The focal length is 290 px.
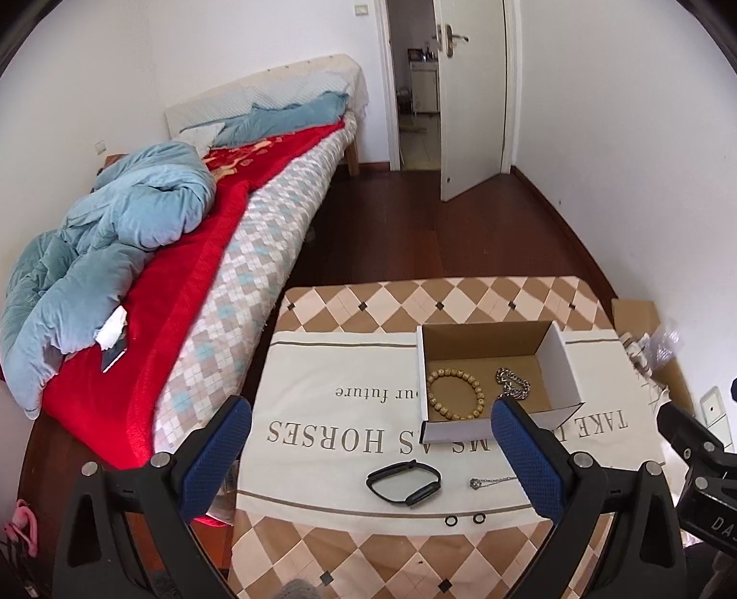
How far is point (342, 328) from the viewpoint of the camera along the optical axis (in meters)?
0.441

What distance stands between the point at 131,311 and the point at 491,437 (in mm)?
644

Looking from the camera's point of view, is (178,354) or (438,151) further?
(438,151)

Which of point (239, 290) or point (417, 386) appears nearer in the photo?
point (417, 386)

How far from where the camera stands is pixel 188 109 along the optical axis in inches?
64.18

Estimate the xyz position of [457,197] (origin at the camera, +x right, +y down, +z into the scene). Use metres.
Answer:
(0.554, -0.645, 1.706)

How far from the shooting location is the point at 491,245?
131.4 centimetres

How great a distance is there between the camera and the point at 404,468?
0.277 meters

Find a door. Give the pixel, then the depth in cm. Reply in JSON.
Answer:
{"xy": [470, 87], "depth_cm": 129.4}

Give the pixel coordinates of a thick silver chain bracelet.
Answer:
[513, 383]

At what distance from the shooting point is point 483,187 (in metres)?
1.814

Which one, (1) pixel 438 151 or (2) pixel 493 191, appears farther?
(1) pixel 438 151

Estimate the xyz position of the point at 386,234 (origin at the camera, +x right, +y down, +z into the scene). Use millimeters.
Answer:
(90, -327, 1452)

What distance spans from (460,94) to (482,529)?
1.778 m

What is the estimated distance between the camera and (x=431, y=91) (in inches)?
146.29

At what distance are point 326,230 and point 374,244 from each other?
1.011 ft

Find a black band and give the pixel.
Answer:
(404, 474)

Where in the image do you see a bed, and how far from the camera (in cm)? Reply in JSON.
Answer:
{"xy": [143, 255], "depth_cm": 56.7}

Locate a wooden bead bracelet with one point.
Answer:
[456,388]

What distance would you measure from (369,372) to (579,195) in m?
1.441

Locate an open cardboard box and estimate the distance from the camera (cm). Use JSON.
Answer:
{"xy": [566, 357], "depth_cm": 28.2}

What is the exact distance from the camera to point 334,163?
3.806 ft

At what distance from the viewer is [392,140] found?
6.315ft
